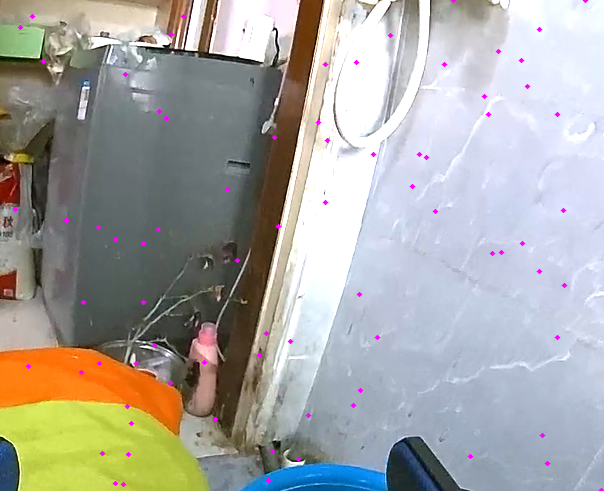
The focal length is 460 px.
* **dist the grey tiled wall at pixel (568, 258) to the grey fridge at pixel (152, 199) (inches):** 34.8
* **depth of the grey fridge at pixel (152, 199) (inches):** 41.2
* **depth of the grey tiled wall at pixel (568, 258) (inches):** 22.0
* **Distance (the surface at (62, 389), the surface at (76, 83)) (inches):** 41.2
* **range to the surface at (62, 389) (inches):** 9.9
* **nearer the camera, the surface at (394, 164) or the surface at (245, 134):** surface at (394, 164)
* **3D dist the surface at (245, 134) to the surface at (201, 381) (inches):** 24.7
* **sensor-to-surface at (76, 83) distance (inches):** 41.2
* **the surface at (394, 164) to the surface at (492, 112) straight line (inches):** 9.1
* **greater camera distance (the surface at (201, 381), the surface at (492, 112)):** surface at (201, 381)
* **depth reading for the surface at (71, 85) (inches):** 43.1
